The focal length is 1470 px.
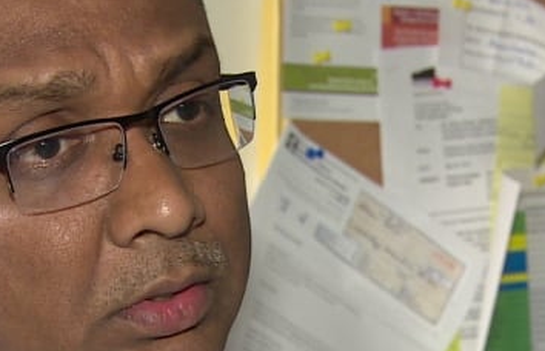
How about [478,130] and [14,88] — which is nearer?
[14,88]

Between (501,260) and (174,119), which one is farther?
(501,260)

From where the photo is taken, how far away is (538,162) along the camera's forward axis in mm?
1695

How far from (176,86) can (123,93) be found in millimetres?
41

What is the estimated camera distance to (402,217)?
1609 millimetres

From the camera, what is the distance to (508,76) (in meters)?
1.67

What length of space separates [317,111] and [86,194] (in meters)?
0.80

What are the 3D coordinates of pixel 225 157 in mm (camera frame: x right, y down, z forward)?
(-28, -11, 875)

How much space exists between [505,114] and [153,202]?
3.06 ft

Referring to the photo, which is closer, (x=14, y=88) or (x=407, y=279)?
(x=14, y=88)

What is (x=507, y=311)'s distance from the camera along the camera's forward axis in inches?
65.2

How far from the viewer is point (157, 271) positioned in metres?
0.79

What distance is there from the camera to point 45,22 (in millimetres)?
790

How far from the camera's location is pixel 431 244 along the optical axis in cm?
162

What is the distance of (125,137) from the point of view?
805 millimetres

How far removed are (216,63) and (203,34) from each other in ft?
0.06

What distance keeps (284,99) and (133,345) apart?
0.79 m

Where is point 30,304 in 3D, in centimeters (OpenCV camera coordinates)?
(-13, 7, 79)

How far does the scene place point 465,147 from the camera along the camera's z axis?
5.39 ft

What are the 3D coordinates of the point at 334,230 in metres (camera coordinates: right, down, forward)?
(0.07, 0.06, 1.57)

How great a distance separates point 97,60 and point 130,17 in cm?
4
